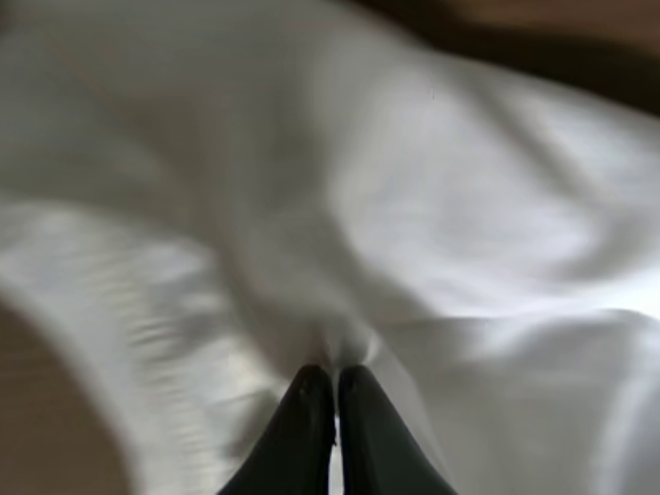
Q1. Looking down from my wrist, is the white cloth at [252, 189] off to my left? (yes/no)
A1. yes

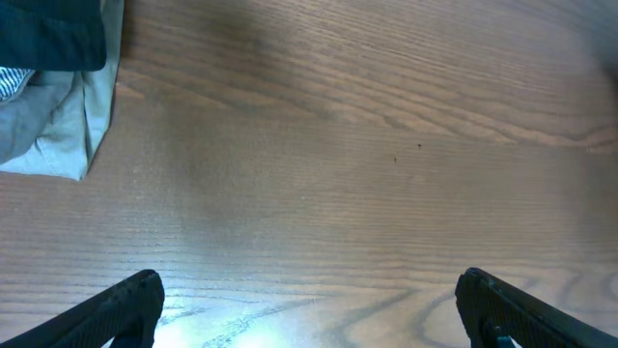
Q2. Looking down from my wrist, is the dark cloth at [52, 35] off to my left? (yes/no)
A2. yes

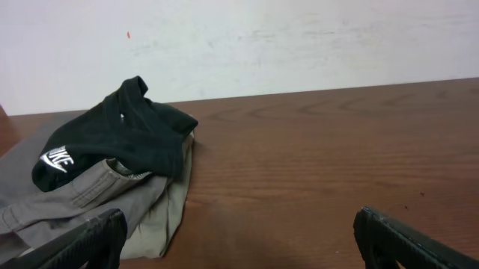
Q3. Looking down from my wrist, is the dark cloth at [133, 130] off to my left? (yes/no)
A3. yes

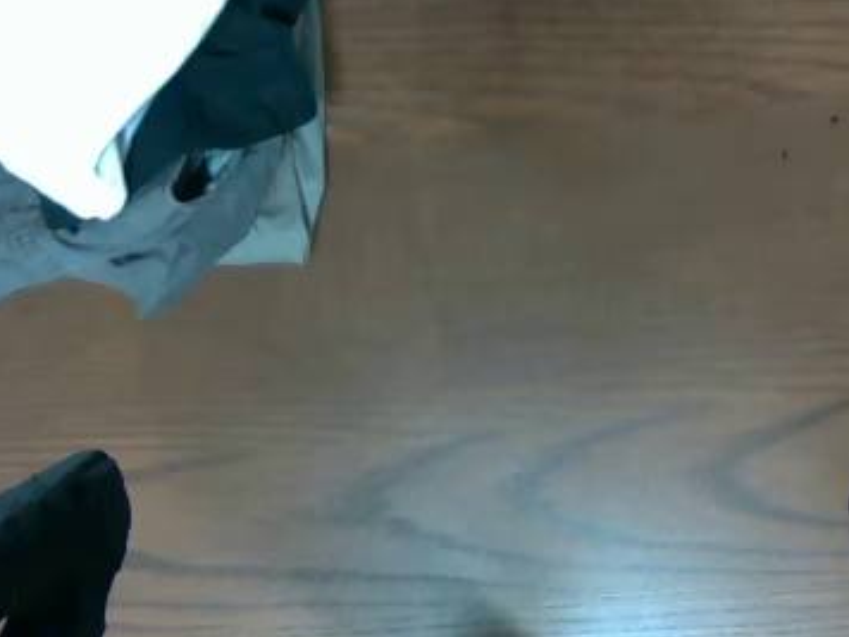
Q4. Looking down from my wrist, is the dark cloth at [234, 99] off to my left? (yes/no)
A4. yes

